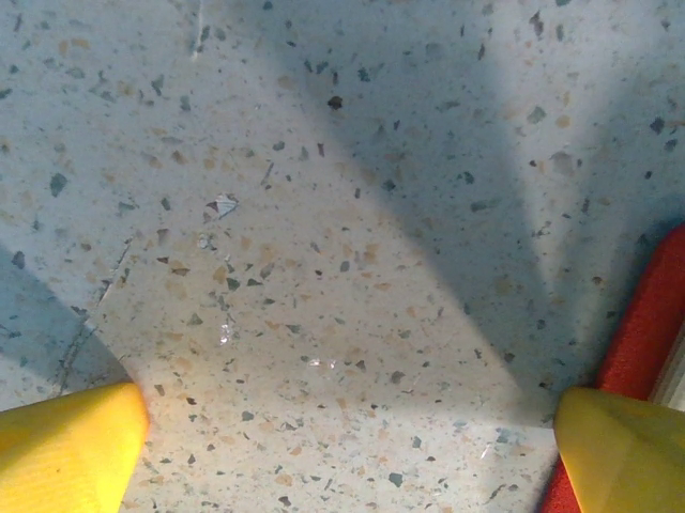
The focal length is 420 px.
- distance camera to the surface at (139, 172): 3.0 inches
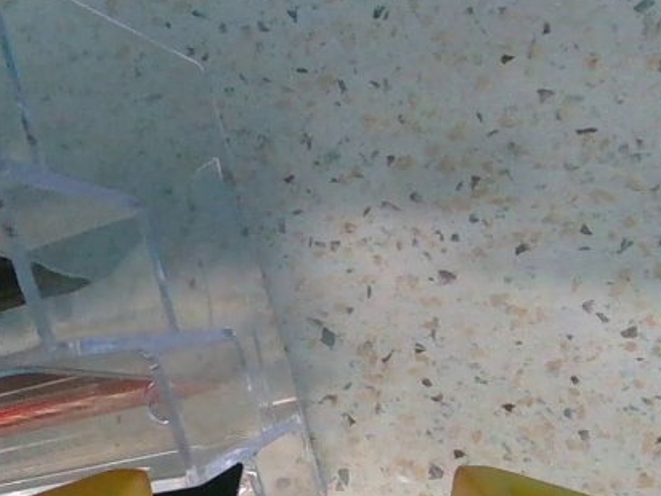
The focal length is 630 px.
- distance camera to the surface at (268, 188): 5.4 inches
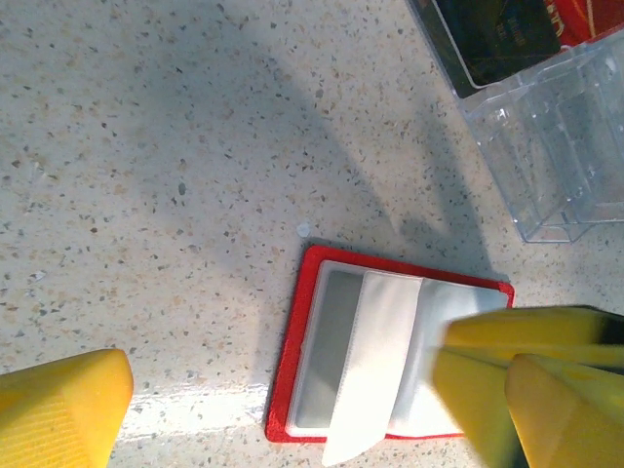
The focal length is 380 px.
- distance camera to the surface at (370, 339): 8.2 inches
